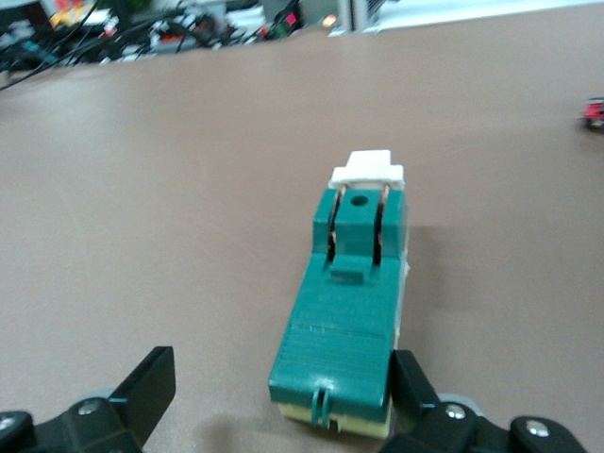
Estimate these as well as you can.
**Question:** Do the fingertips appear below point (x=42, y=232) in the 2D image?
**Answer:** yes

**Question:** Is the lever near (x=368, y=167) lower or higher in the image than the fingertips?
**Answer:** higher

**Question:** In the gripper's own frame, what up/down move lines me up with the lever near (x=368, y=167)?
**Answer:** up 93 mm

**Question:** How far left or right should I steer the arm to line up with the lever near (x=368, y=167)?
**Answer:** right 45 mm

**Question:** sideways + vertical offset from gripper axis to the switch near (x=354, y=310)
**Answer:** right 31 mm, up 30 mm

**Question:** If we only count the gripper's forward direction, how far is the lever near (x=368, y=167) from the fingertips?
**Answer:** roughly 44 mm

